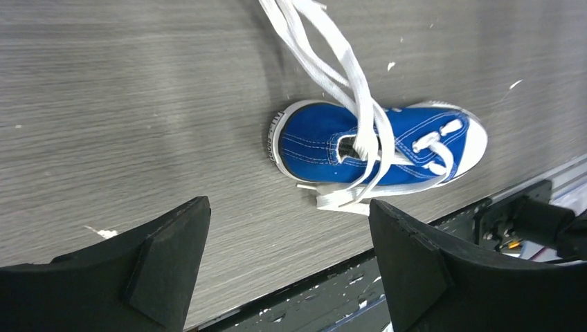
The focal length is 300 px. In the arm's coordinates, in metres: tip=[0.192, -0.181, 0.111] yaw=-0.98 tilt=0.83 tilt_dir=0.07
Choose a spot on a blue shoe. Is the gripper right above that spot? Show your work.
Blue shoe: at (312, 131)
Where the gripper would land: (228, 170)
Offset right in the image ≈ 0.042 m
Offset up in the image ≈ 0.032 m
Image right, in the arm's axes = (cos(yaw), sin(yaw)) = (cos(-0.98), sin(-0.98)) = (0.557, -0.830)
Image up, in the arm's axes = (-sin(yaw), cos(yaw)) = (0.830, 0.557)
Move = offset right × image right + offset up × image up = 0.042 × (0.557, -0.830) + 0.032 × (0.830, 0.557) = (0.050, -0.017) m
Target = tip + move = (0.192, -0.181) + (0.050, -0.017) = (0.242, -0.198) m
Distance to move = √(0.050² + (-0.017)²) = 0.053 m
Lined up (within 0.02 m)? 0.053 ≥ 0.02, so no
